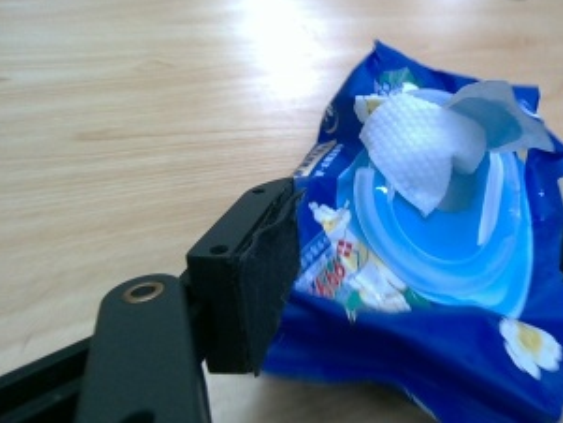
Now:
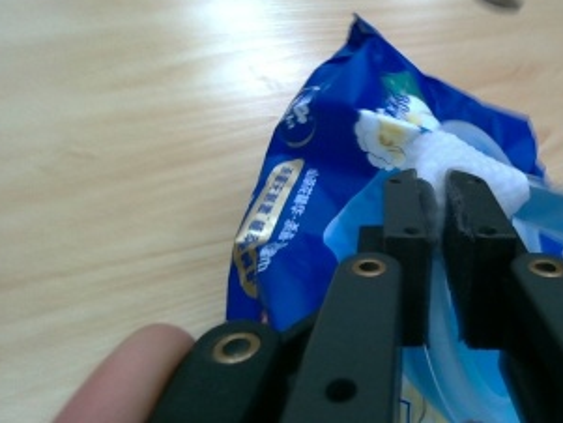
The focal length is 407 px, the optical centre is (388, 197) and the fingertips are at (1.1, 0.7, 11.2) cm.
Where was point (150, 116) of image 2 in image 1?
[215, 44]
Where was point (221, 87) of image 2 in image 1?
[269, 29]
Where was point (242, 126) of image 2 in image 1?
[285, 57]
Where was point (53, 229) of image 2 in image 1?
[143, 106]
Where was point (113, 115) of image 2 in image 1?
[186, 39]
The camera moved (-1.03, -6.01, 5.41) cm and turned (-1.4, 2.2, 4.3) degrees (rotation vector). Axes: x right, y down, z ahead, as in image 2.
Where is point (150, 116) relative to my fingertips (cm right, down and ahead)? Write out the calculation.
In image 1: (215, 44)
Lens distortion: small
Corrected for the turn = (215, 44) rotated by (1.4, -2.2, -4.3) degrees = (183, 44)
Disparity in y = 44 - 116 = -72 px
Pixels from centre = 44 - 197 = -153 px
Depth = (focal length * move down - pixels from centre * move ahead) / disparity = (407 * (-6.01) - (-153) * 5.41) / (-72) = (-2446.07 - (-827.73)) / (-72) = -1618.34 / (-72) = 22.5 cm
Right of the camera = (x - centre x) * depth / focal length = (150 - 388) * 22.5 / 407 = -13.2 cm
Down from the camera = (y - centre y) * depth / focal length = (116 - 197) * 22.5 / 407 = -4.5 cm
From the fingertips = (right, down, depth) - fingertips = (-13.2, -4.5, 22.5) - (1.1, 0.7, 11.2) = (-14.3, -5.2, 11.3) cm
Would the fingertips close on that exact spot? no
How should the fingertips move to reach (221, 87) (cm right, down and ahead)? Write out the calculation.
In image 1: (269, 29)
Lens distortion: small
Corrected for the turn = (269, 29) rotated by (1.4, -2.2, -4.3) degrees = (238, 25)
Disparity in y = 25 - 87 = -62 px
Pixels from centre = 25 - 197 = -172 px
Depth = (focal length * move down - pixels from centre * move ahead) / disparity = (407 * (-6.01) - (-172) * 5.41) / (-62) = (-2446.07 - (-930.52)) / (-62) = -1515.55 / (-62) = 24.4 cm
Right of the camera = (x - centre x) * depth / focal length = (221 - 388) * 24.4 / 407 = -10.0 cm
Down from the camera = (y - centre y) * depth / focal length = (87 - 197) * 24.4 / 407 = -6.6 cm
From the fingertips = (right, down, depth) - fingertips = (-10.0, -6.6, 24.4) - (1.1, 0.7, 11.2) = (-11.1, -7.3, 13.2) cm
Would the fingertips close on that exact spot? no
